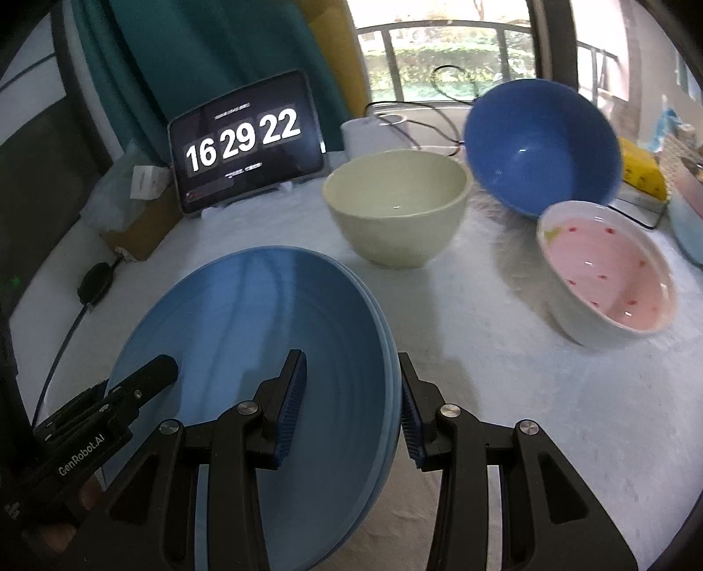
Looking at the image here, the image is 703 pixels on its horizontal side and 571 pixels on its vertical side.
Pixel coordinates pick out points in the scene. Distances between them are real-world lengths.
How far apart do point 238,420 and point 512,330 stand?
16.9cm

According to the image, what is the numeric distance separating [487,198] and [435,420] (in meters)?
0.27

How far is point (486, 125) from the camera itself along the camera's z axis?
21.6 centimetres

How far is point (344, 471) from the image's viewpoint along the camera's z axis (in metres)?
0.09

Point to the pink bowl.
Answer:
(611, 277)

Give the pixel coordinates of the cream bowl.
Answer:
[396,211]

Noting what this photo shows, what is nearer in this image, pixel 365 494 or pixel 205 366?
pixel 365 494

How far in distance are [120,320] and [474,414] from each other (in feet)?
1.28

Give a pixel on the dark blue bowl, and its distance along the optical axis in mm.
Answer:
[545, 144], 213 mm

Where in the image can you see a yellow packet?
[636,171]

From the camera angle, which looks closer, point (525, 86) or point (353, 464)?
point (353, 464)

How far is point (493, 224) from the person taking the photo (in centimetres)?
22.9

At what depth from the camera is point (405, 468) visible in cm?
12.0

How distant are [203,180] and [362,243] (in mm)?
312

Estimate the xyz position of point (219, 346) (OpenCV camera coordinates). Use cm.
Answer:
(-8.5, 3.9, 16.1)

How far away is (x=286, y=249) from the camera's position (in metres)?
0.16

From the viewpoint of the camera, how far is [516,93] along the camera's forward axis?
188 millimetres

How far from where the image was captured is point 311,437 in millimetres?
107

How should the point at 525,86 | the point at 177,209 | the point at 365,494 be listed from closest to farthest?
the point at 365,494, the point at 525,86, the point at 177,209

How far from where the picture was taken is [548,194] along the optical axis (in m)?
0.22

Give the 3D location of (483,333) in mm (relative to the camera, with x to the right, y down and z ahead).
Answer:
(90, 31, 162)
